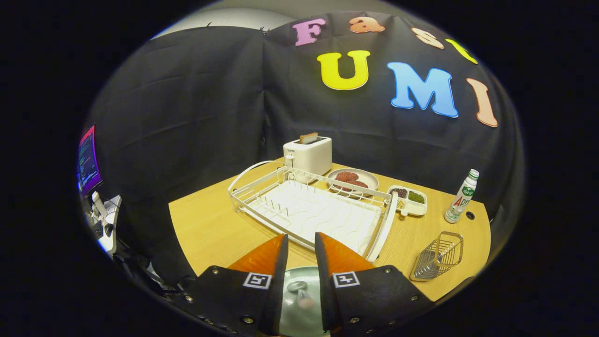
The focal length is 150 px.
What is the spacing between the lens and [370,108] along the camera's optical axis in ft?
2.086

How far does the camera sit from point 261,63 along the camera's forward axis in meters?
0.745

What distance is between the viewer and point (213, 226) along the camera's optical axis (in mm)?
372

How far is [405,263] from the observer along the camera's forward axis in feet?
0.725

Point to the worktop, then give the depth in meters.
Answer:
(210, 229), 0.357 meters

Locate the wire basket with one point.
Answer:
[437,256]

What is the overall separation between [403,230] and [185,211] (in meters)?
0.718

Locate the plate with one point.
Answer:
(299, 306)

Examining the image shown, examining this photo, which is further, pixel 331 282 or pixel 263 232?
pixel 263 232

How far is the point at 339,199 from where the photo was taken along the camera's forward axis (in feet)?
1.544

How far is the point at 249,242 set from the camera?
1.069 feet

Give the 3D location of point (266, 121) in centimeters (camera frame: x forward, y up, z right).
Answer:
(97.4, 41.6, -25.5)

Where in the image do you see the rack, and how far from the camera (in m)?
[313,210], 0.431 m

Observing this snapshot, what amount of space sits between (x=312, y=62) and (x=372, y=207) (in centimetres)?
91.2

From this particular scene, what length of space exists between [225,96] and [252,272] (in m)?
0.978

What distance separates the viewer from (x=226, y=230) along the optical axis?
0.361 metres

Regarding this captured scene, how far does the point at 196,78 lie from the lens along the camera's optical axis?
0.521 m

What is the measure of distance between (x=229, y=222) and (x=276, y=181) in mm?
267

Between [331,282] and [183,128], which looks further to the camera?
[183,128]

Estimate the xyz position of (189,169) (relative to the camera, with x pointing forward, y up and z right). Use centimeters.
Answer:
(71.2, 3.4, -66.9)
